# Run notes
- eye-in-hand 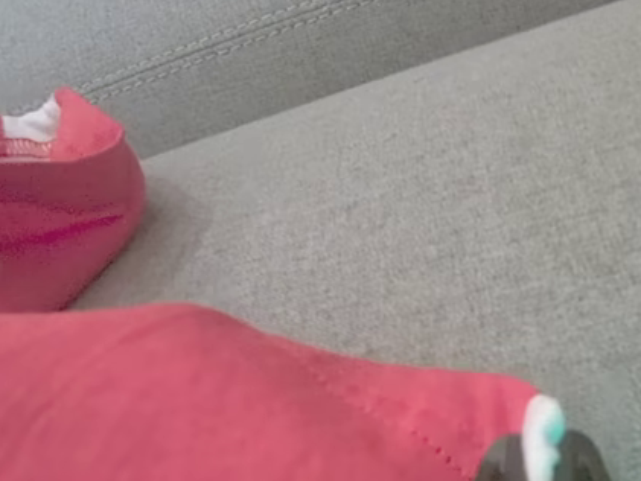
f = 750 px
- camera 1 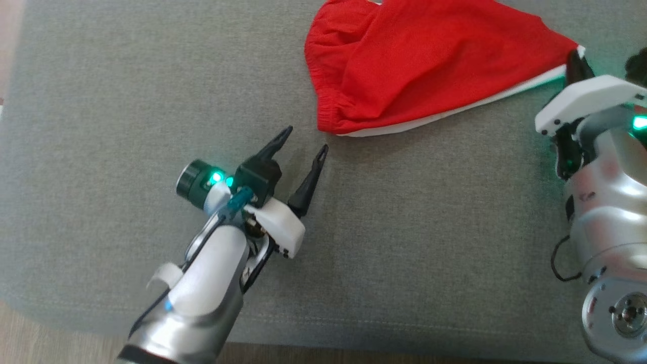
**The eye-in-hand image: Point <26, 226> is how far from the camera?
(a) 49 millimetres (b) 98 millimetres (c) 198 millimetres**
(c) 198 millimetres

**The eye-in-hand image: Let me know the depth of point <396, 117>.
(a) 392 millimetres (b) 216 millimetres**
(b) 216 millimetres

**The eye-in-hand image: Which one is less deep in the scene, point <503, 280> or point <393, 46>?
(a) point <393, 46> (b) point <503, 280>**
(b) point <503, 280>

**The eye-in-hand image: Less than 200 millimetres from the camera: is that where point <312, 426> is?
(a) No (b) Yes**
(b) Yes

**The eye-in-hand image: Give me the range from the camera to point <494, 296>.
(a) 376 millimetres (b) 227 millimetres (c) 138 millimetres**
(c) 138 millimetres

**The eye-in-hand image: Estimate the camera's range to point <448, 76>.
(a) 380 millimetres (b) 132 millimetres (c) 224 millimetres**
(c) 224 millimetres

